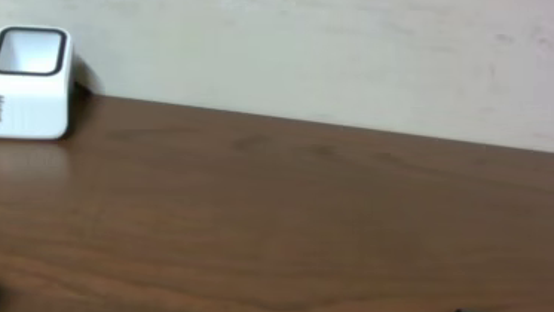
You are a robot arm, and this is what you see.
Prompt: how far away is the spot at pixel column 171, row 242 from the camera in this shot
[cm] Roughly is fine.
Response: 36 cm

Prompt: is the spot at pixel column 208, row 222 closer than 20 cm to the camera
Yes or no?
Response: no

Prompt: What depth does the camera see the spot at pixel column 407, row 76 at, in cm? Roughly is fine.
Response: 58 cm

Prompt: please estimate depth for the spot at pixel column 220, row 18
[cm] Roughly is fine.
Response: 54 cm

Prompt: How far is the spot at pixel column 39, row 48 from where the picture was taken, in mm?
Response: 479 mm

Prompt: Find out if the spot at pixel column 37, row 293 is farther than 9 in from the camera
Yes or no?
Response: yes

